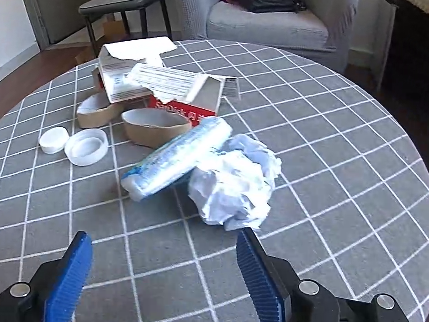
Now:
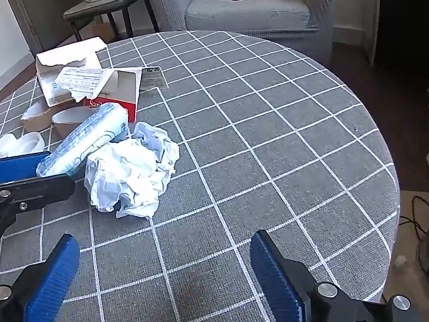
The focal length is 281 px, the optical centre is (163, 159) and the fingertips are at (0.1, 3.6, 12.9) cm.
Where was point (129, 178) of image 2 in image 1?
[248, 192]
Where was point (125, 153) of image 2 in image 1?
[237, 166]
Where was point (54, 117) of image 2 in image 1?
[123, 115]
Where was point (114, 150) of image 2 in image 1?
[226, 162]
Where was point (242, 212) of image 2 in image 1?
[334, 226]
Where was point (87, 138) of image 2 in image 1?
[199, 145]
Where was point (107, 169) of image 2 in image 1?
[225, 182]
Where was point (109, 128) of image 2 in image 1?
[218, 137]
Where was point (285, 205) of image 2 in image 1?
[365, 221]
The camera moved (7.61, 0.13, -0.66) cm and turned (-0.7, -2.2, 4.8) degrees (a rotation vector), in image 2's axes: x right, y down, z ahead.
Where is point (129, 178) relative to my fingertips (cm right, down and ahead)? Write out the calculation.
In image 1: (248, 192)
Lens distortion: small
Without the rotation = (248, 192) rotated by (0.7, 2.2, -4.8) degrees = (262, 181)
Shift in x = 262 - 129 = 133 px
Pixels from centre = 262 - 163 = 99 px
Depth = (focal length * move right - pixels from centre * move ahead) / shift = (281 * 7.61 - 99 * (-0.66)) / 133 = (2138.41 - (-65.34)) / 133 = 2203.75 / 133 = 16.6 cm
Right of the camera = (x - centre x) * depth / focal length = (129 - 163) * 16.6 / 281 = -2.0 cm
Down from the camera = (y - centre y) * depth / focal length = (178 - 159) * 16.6 / 281 = 1.1 cm
From the fingertips = (right, down, depth) - fingertips = (-2.0, 1.1, 16.6) - (0.1, 3.6, 12.9) = (-2.1, -2.5, 3.7) cm
If I closed now, would that point be between the fingertips? no
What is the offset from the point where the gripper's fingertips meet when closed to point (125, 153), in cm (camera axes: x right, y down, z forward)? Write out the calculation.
In image 1: (237, 166)
Lens distortion: small
Without the rotation = (237, 166) rotated by (0.7, 2.2, -4.8) degrees = (249, 156)
Shift in x = 249 - 125 = 124 px
Pixels from centre = 249 - 163 = 86 px
Depth = (focal length * move right - pixels from centre * move ahead) / shift = (281 * 7.61 - 86 * (-0.66)) / 124 = (2138.41 - (-56.76)) / 124 = 2195.17 / 124 = 17.7 cm
Right of the camera = (x - centre x) * depth / focal length = (125 - 163) * 17.7 / 281 = -2.4 cm
Down from the camera = (y - centre y) * depth / focal length = (153 - 159) * 17.7 / 281 = -0.4 cm
From the fingertips = (right, down, depth) - fingertips = (-2.4, -0.4, 17.7) - (0.1, 3.6, 12.9) = (-2.5, -4.0, 4.8) cm
If I closed now, would that point be between the fingertips? no
